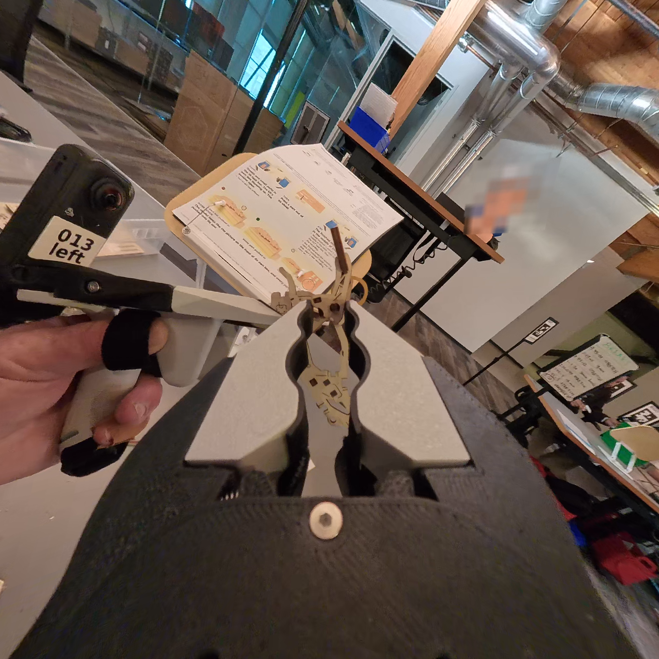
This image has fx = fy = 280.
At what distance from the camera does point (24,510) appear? 0.264m
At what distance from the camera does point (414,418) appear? 0.073m
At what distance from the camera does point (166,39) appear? 4.005m
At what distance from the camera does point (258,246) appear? 0.493m
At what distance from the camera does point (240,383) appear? 0.083m
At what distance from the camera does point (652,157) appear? 3.149m
